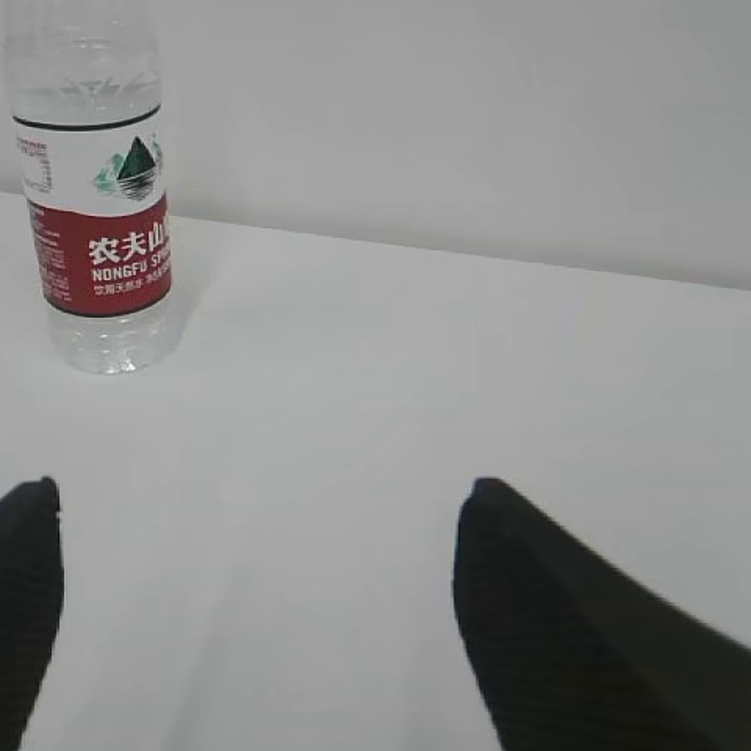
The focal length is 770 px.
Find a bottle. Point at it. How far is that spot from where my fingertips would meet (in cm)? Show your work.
Where the fingertips would meet: at (255, 508), depth ≈ 12.1 cm
Bottle: at (80, 58), depth ≈ 30.2 cm
Ahead = object depth - fingertip depth = 30.2 - 12.1 = 18.1 cm
Right of the fingertips ≈ -7.0 cm
Down from the fingertips ≈ -13.8 cm
Distance = √(ahead² + right² + down²) = √(18.1² + (-7.0)² + (-13.8)²) = 23.8 cm
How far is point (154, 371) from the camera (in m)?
0.378
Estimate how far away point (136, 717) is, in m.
0.232
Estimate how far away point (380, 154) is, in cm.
48.0
